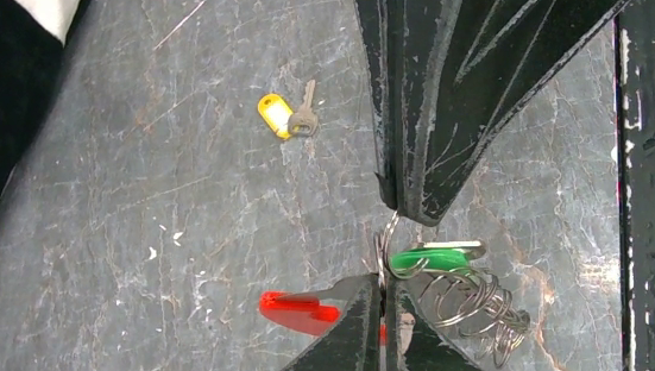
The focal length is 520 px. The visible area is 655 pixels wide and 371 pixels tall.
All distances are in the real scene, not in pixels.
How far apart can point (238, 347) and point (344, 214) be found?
12.2 centimetres

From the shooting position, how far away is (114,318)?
16.52 inches

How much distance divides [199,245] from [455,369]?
36.0 cm

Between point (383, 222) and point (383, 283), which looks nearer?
point (383, 283)

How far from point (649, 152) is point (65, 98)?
0.520 meters

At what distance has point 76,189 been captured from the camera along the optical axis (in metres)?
0.488

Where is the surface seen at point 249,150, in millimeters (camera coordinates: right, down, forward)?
(-63, -28, 437)

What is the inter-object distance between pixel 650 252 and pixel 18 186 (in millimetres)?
536

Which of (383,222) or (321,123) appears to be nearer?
(383,222)

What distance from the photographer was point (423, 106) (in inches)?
4.12

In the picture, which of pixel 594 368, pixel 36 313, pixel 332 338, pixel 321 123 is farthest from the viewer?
pixel 36 313

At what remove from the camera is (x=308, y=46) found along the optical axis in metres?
0.458

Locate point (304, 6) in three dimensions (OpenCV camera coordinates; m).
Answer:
(-0.018, -0.160, 0.479)

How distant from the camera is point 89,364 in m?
0.411

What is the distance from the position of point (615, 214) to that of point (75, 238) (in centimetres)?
43.0

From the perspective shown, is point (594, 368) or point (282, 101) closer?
point (594, 368)

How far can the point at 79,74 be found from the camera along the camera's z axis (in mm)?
548

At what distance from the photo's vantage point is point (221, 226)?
417mm

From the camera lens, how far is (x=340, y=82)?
0.431 metres

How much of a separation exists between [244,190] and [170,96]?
13.2cm

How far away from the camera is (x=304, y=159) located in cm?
41.4

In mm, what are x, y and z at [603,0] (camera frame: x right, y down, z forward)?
(64, -43, 115)

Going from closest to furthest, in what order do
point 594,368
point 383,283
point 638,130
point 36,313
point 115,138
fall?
point 383,283 < point 594,368 < point 638,130 < point 36,313 < point 115,138
